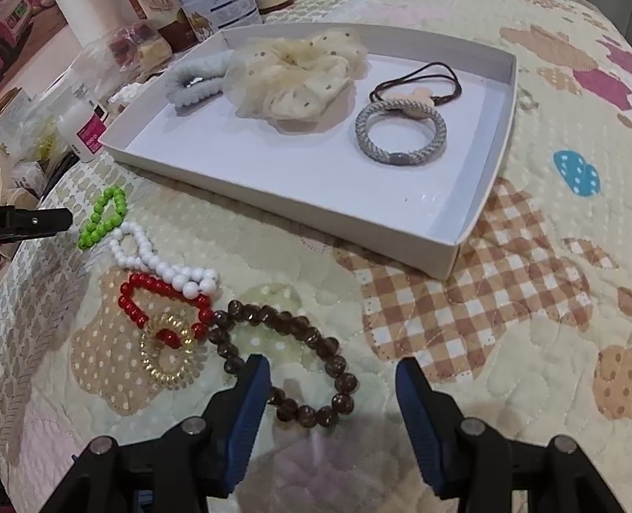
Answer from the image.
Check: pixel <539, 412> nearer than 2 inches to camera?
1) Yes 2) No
2)
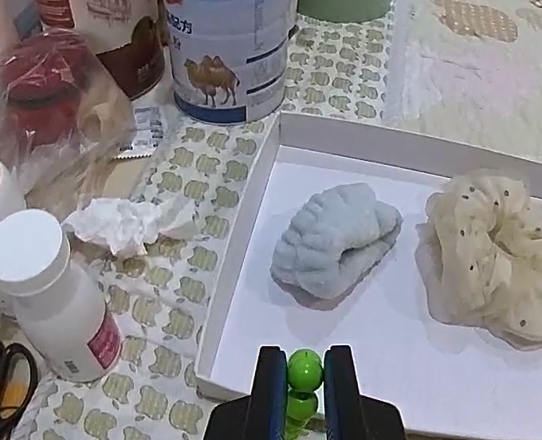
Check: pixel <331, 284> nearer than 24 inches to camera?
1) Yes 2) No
1)
